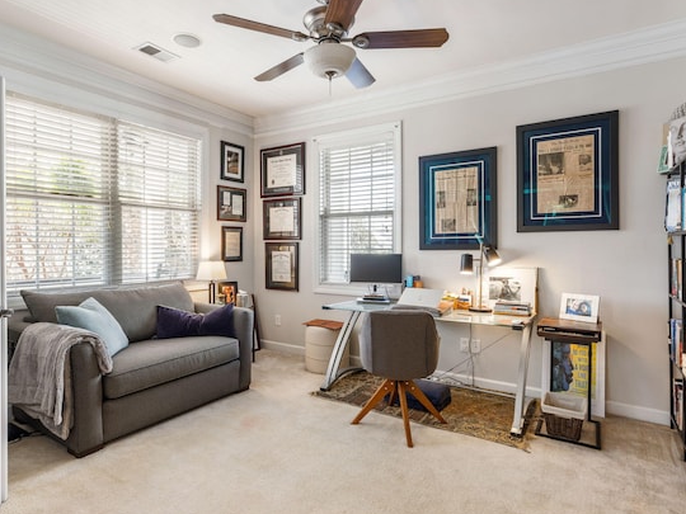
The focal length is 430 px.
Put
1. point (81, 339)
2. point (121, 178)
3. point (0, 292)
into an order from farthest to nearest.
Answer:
point (121, 178)
point (81, 339)
point (0, 292)

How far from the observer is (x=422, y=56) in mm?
3259

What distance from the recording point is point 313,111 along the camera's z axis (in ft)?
14.3

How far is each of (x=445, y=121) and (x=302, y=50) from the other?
134 centimetres

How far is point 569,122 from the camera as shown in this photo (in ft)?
10.4

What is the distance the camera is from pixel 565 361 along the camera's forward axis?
3.08 m

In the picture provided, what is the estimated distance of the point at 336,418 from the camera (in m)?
2.94

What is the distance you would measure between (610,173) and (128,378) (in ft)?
11.2

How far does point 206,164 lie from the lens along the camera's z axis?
13.9 feet

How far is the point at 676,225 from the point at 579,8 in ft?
4.57

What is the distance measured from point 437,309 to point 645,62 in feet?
7.04

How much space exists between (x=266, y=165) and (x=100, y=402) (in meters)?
3.02

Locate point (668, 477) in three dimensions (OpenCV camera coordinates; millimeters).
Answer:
(1623, 1104, 2253)

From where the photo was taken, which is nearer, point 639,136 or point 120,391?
point 120,391

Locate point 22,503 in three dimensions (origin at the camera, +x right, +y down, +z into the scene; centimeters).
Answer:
(-146, 112, 190)

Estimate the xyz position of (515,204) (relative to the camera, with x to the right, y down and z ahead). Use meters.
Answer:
(1.33, -0.41, 3.42)

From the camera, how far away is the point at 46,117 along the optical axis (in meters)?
3.01

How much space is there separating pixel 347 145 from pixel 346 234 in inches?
34.5

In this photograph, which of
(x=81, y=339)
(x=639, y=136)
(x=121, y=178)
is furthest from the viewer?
(x=121, y=178)

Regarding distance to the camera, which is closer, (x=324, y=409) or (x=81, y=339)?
(x=81, y=339)

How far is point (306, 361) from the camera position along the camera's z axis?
399 centimetres

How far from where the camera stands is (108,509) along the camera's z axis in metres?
1.88

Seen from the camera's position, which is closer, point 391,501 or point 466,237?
point 391,501
